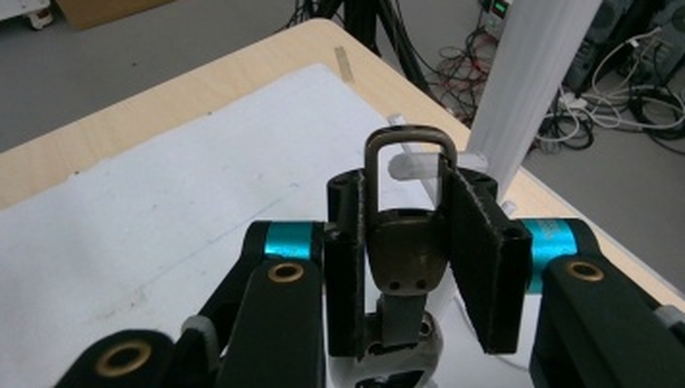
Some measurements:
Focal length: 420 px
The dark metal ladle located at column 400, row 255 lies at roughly 0.103 meters from the camera.
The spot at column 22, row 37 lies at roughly 1.575 meters from the camera.
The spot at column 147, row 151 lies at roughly 0.397 meters from the camera.
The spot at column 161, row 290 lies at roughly 0.320 meters from the camera.
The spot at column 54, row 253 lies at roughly 0.339 meters from the camera.
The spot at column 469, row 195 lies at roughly 0.088 meters from the camera.
